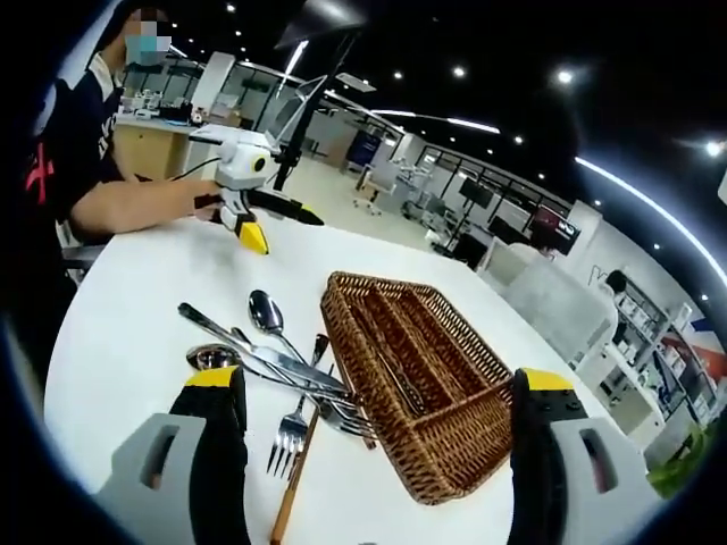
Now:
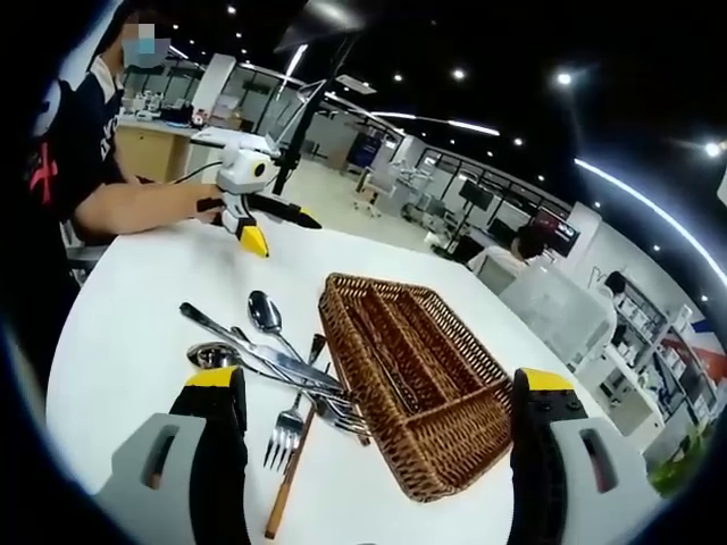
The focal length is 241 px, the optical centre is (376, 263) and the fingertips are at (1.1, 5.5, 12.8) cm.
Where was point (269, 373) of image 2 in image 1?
[272, 376]
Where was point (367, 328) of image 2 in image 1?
[370, 328]
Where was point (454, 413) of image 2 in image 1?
[460, 414]
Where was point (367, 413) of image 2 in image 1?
[373, 416]
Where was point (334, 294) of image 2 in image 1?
[337, 293]
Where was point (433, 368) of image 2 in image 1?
[438, 368]
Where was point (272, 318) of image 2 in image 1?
[273, 318]
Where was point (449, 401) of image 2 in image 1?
[455, 402]
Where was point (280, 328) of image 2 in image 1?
[281, 329]
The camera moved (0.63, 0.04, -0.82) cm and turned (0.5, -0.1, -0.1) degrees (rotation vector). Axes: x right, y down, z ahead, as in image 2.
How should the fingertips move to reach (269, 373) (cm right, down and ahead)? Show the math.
In image 1: (272, 376)
Lens distortion: too large to triangulate
Depth by eye ~ 23.3 cm
Right of the camera ~ -12.1 cm
Down from the camera ~ 12.5 cm
Offset = (right, down, depth) - fingertips = (-12.1, 12.5, 23.3) - (1.1, 5.5, 12.8) = (-13.2, 7.0, 10.5) cm
Between the fingers? no
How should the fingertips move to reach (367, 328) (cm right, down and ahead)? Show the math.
In image 1: (370, 328)
Lens distortion: small
Without the rotation = (370, 328) rotated by (-0.5, 0.1, 0.1) degrees = (370, 330)
Shift in x = 370 - 367 = 3 px, too small to triangulate
Depth by eye ~ 37.9 cm
Right of the camera ~ -1.4 cm
Down from the camera ~ 10.5 cm
Offset = (right, down, depth) - fingertips = (-1.4, 10.5, 37.9) - (1.1, 5.5, 12.8) = (-2.5, 5.0, 25.1) cm
Between the fingers? no
